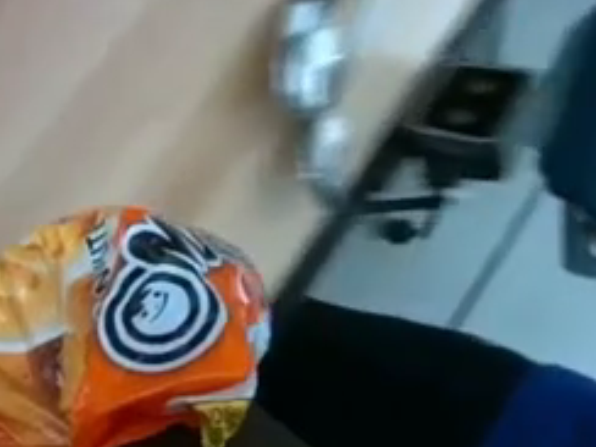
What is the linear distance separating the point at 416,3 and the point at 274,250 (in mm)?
132

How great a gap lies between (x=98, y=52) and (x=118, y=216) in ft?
0.580

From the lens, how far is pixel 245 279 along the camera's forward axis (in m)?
0.095

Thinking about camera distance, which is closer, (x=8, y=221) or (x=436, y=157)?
(x=8, y=221)

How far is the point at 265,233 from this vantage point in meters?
0.342

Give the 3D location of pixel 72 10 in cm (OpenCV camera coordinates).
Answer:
(-7.1, -6.7, 24.5)

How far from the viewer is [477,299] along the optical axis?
2.390 meters

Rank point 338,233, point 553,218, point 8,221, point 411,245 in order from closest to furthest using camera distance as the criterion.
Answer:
point 8,221 → point 338,233 → point 411,245 → point 553,218

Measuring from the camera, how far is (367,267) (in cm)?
194.6

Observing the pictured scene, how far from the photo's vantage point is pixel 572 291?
2850 mm

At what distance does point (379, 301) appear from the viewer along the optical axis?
2020 mm

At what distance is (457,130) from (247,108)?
104 mm

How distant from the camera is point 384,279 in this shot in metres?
2.012

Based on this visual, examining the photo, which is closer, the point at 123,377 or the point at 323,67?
the point at 123,377

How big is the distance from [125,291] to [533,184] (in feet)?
8.063

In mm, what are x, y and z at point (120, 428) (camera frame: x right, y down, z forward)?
(-19, 23, 85)

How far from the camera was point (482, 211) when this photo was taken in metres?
2.284

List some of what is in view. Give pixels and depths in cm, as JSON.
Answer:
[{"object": "orange snack bag", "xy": [57, 401], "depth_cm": 9.2}]
